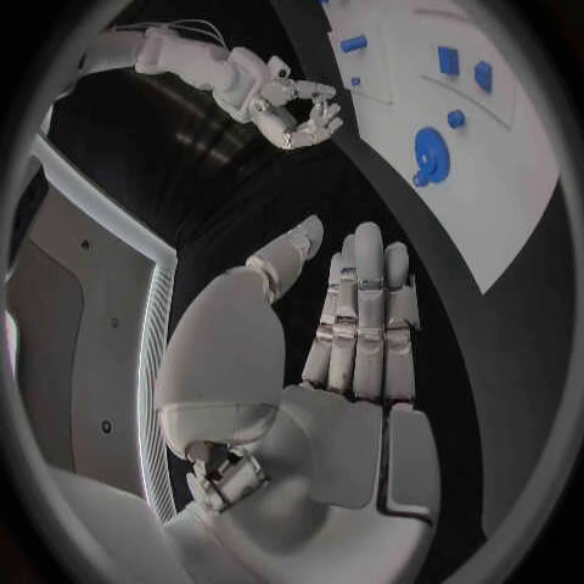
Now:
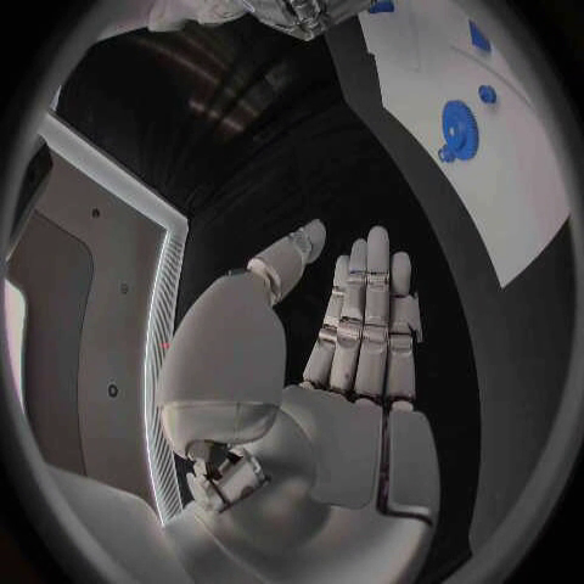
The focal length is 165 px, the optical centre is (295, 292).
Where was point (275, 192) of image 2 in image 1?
[262, 223]
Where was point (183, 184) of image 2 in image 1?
[171, 216]
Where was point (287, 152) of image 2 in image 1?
[272, 183]
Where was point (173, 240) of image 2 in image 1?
[162, 271]
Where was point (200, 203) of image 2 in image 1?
[188, 236]
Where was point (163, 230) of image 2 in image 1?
[152, 262]
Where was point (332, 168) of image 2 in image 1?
[316, 196]
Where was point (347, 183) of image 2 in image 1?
[330, 209]
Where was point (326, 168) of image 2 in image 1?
[310, 196]
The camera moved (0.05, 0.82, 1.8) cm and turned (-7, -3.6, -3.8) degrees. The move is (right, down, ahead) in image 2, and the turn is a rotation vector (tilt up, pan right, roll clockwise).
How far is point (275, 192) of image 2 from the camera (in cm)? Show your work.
Same point in image 1: (262, 223)
Lens distortion: too large to triangulate
Estimated depth ≈ 89.8 cm
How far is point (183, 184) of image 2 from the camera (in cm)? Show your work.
Same point in image 1: (171, 216)
Lens distortion: too large to triangulate
Estimated depth ≈ 121.2 cm
